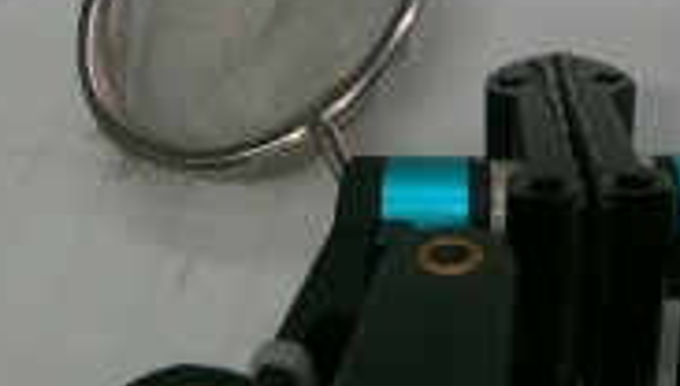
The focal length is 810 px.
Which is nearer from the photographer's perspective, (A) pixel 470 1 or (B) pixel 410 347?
(B) pixel 410 347

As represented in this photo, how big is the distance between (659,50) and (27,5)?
0.139 metres

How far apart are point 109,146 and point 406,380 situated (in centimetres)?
11.4

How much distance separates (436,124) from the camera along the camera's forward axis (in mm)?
118

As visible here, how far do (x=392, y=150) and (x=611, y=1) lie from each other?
40 mm

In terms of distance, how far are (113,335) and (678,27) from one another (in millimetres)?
101

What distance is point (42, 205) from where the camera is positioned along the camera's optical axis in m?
0.160

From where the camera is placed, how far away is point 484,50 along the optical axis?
0.124 metres

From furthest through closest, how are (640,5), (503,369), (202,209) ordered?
(202,209)
(640,5)
(503,369)

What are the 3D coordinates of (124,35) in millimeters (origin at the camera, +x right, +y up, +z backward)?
(-36, 27, -144)

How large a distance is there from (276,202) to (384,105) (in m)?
0.024

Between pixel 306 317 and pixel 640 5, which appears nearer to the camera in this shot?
pixel 306 317

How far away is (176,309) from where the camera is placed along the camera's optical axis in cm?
13.6

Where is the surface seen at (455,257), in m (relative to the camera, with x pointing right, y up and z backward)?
(0.010, -0.005, -0.069)

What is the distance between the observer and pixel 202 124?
0.464 feet

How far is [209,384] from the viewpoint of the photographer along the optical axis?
6.0cm

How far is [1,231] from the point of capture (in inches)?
6.40

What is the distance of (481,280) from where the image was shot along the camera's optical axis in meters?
0.064

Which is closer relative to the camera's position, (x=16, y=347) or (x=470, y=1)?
(x=470, y=1)

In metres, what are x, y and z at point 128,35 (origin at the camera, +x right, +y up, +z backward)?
(-0.036, 0.027, -0.144)

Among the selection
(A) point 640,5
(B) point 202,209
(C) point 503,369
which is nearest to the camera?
(C) point 503,369

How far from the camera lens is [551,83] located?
0.291ft

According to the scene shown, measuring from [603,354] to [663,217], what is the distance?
0.015 meters
